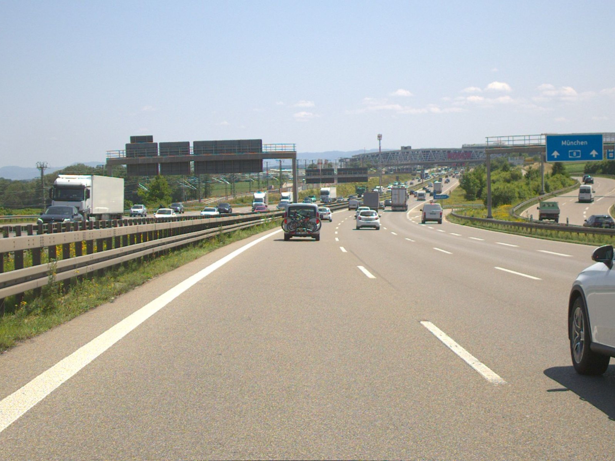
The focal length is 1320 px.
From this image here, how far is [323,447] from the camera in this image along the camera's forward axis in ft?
28.1

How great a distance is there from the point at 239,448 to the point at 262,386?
3.07 metres

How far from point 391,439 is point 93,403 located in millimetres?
2602

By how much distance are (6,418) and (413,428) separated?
2.94 meters

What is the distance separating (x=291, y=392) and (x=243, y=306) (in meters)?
9.81

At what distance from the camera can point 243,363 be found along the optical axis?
1321cm

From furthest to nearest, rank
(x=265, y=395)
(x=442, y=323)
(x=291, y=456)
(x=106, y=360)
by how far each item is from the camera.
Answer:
1. (x=442, y=323)
2. (x=106, y=360)
3. (x=265, y=395)
4. (x=291, y=456)

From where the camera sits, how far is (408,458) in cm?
828

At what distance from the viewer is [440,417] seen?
9.85 meters

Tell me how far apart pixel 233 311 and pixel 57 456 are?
11908 millimetres

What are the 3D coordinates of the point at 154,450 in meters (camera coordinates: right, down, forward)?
(-0.97, 1.39, 8.35)

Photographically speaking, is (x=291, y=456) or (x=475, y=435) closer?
(x=291, y=456)

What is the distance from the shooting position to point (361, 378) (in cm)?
1212

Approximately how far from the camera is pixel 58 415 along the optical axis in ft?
32.1

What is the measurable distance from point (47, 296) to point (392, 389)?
32.5ft

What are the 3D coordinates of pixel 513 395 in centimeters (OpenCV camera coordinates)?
(173, 138, 1109)

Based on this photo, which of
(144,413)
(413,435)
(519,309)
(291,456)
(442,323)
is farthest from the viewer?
(519,309)

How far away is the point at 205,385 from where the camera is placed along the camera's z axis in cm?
1149

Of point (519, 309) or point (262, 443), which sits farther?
point (519, 309)

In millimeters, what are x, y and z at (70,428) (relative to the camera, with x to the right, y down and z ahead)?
(-1656, 1375, 9198)

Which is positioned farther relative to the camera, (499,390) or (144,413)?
(499,390)

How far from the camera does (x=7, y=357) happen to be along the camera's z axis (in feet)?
43.9

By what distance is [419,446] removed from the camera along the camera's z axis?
865 cm
